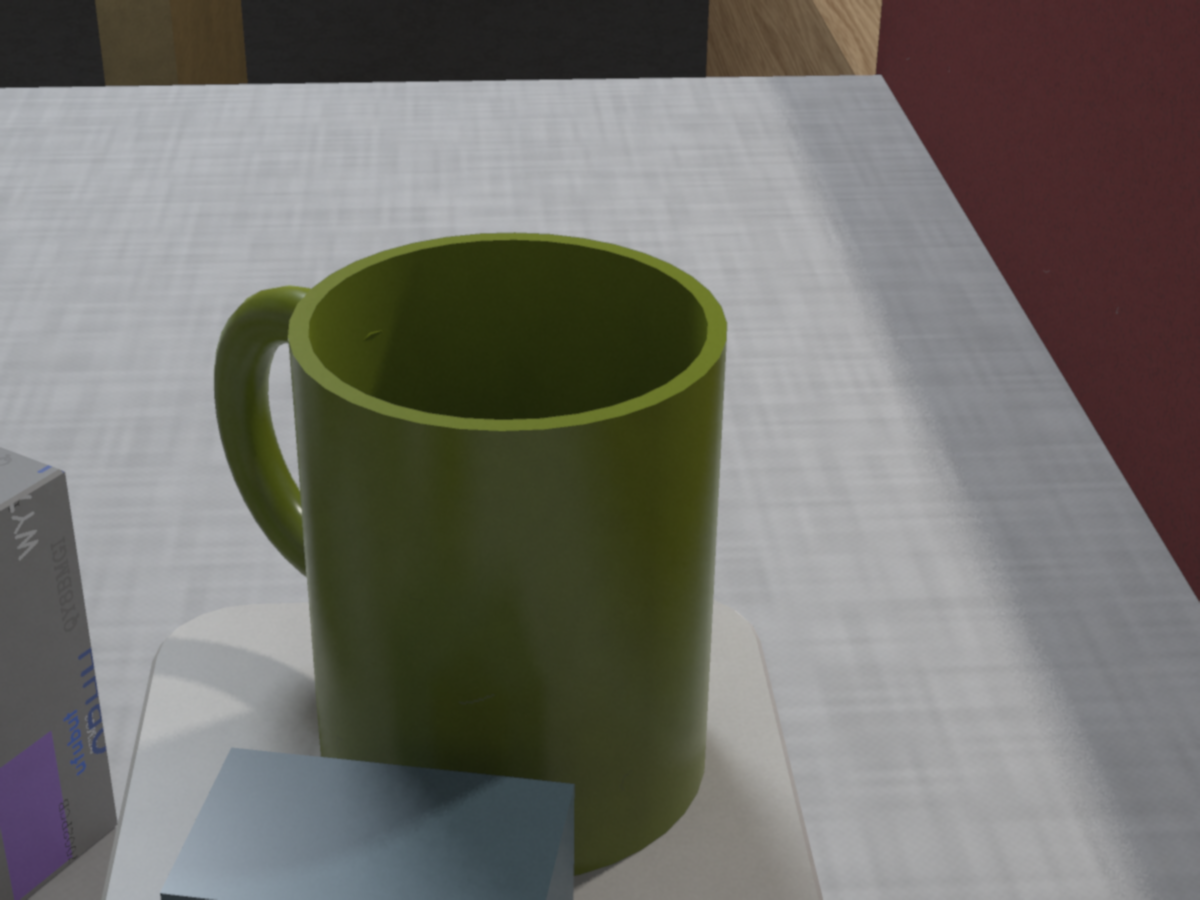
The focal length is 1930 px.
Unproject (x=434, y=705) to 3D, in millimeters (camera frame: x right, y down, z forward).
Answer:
(-25, 39, 291)

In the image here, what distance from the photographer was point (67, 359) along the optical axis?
642 mm

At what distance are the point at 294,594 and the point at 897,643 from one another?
0.536 feet

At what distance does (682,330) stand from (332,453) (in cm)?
6.3

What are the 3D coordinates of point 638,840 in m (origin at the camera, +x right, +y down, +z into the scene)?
(0.006, 0.063, 0.313)

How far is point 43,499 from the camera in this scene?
393 mm

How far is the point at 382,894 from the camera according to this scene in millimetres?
262

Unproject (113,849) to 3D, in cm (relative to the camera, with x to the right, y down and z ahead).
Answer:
(-7.9, 6.5, 31.4)

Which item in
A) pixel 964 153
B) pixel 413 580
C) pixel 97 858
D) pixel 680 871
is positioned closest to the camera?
pixel 413 580

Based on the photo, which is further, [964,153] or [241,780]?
[964,153]

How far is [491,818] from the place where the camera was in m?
0.275

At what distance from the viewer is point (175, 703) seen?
0.346 m

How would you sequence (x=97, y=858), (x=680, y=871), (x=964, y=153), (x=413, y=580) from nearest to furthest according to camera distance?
1. (x=413, y=580)
2. (x=680, y=871)
3. (x=97, y=858)
4. (x=964, y=153)

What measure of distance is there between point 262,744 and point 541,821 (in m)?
0.080

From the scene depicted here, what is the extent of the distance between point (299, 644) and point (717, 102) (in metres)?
0.545

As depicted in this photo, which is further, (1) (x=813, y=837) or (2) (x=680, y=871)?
(1) (x=813, y=837)

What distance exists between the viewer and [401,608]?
0.285 m

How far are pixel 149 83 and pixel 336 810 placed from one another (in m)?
1.456

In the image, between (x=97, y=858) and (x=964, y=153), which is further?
(x=964, y=153)

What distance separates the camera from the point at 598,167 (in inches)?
31.21

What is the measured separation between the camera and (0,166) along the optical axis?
2.577ft

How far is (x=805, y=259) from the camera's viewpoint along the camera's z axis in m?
0.718

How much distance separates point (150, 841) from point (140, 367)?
0.345m
